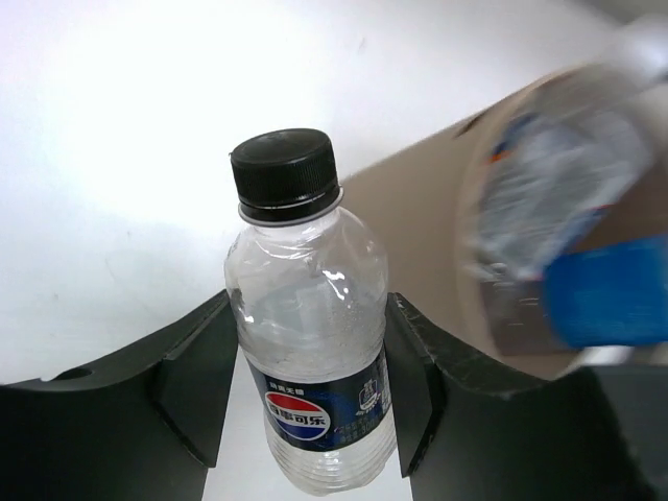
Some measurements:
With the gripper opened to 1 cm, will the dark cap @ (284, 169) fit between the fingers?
No.
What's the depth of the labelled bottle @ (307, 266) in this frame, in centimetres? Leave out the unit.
12.2
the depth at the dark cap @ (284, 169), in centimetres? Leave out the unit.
10.7
